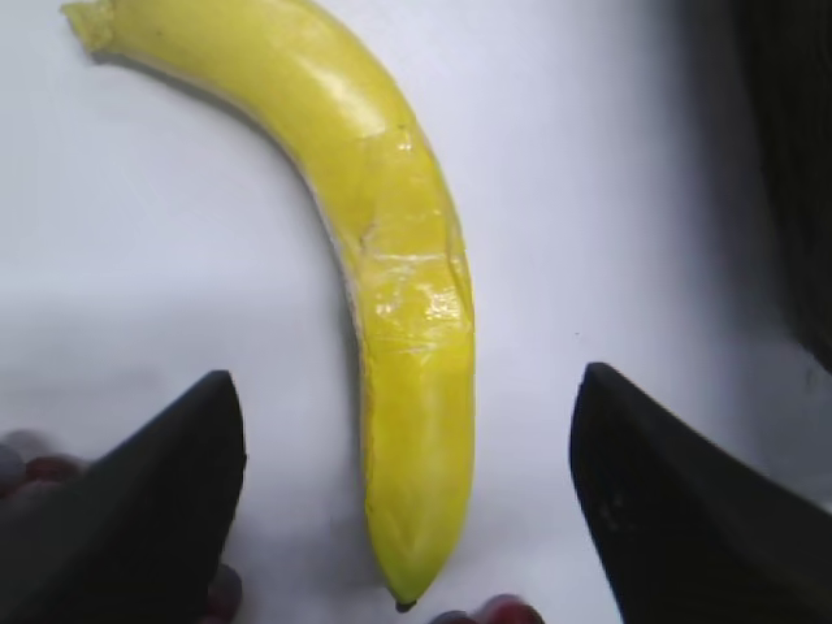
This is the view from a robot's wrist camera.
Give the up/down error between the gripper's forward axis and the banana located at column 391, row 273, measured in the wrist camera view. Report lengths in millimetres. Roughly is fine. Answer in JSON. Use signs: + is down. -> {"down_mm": -13}
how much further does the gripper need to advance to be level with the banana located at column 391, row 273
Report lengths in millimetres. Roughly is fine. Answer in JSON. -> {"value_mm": 41}
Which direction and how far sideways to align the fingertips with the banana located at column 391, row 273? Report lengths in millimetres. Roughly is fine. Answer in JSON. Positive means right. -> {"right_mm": -4}
